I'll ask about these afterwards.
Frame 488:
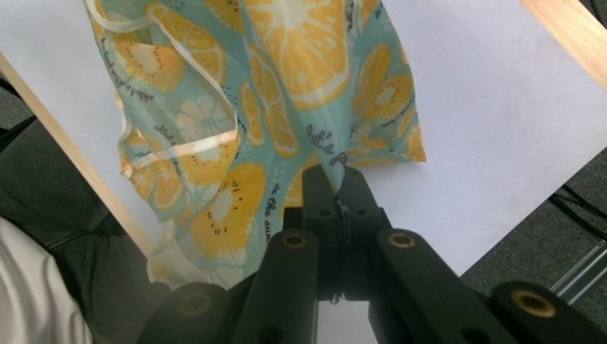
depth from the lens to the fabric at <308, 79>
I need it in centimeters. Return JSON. {"value_cm": 8.6}
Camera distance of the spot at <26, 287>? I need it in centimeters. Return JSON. {"value_cm": 41.3}
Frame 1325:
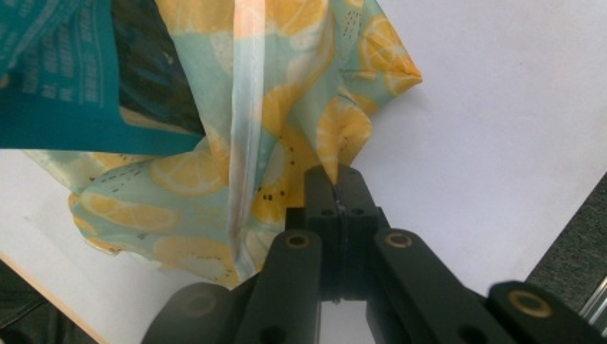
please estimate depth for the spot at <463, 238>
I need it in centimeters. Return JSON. {"value_cm": 21.1}
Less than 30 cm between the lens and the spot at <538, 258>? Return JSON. {"value": true}
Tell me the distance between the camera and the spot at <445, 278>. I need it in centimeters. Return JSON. {"value_cm": 5.8}
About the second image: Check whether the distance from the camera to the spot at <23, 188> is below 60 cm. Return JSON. {"value": true}
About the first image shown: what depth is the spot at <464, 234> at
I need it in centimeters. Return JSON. {"value_cm": 34.4}
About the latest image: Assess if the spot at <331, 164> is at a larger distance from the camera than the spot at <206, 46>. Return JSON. {"value": true}
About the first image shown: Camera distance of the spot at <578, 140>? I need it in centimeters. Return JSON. {"value_cm": 34.6}
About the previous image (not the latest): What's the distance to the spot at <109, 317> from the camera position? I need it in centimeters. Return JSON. {"value_cm": 45.9}
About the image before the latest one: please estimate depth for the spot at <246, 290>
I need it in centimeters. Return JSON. {"value_cm": 6.1}
